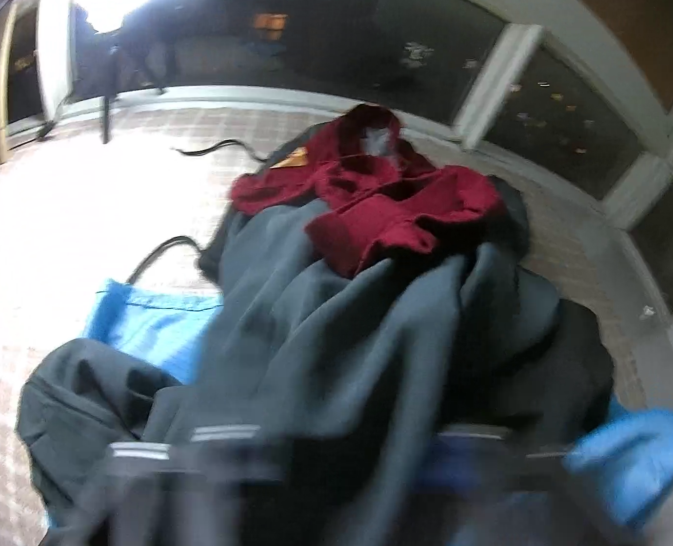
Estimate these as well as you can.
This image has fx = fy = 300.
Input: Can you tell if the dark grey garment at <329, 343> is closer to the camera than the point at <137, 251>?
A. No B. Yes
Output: B.
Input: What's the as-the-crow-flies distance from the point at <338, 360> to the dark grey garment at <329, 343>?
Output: 0.7 cm
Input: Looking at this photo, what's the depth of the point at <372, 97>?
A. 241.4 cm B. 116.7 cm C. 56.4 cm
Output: C.
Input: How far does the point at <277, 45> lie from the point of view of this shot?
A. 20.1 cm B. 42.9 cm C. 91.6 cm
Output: B.
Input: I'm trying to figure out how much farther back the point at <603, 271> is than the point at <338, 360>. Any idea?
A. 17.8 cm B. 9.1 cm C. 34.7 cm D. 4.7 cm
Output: C.
